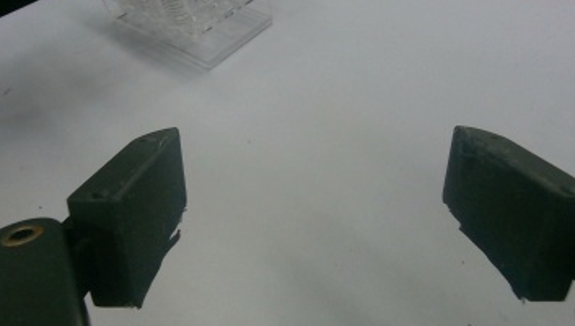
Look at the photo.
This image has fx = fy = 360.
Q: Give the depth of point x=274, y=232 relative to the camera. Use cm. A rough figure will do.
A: 19 cm.
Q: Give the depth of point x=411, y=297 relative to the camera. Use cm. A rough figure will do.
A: 16 cm.
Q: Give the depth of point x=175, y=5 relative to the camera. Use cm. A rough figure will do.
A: 27 cm.
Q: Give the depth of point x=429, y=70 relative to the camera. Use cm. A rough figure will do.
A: 26 cm.
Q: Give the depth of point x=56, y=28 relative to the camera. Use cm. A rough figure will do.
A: 36 cm.
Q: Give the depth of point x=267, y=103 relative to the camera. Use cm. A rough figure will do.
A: 26 cm.
